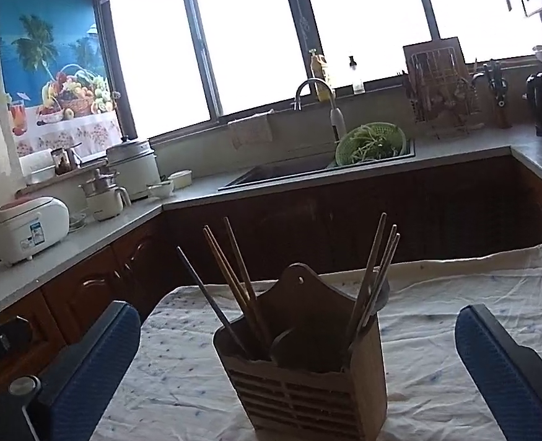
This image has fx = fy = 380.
distance camera the point at (132,188)
Report lengths in m.
Answer: approx. 1.86 metres
Any idea how far the point at (251,2) is from the point at (178,151)? Report lengths in m.
Answer: approx. 0.99 metres
Depth estimate for the point at (34,59), please. Report lengths in m.
Answer: approx. 1.71 metres
